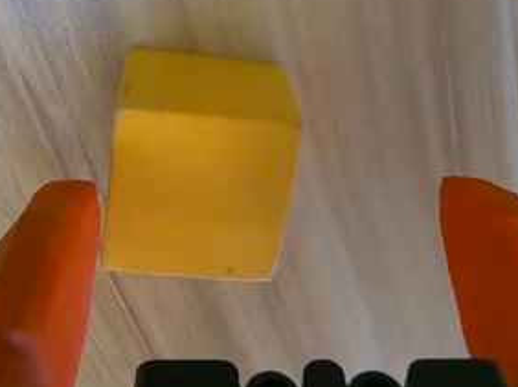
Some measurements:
What is the depth value of the yellow cube at pixel (202, 165)?

about 0.152 m

Any idea how wide the yellow cube at pixel (202, 165) is?

about 0.039 m

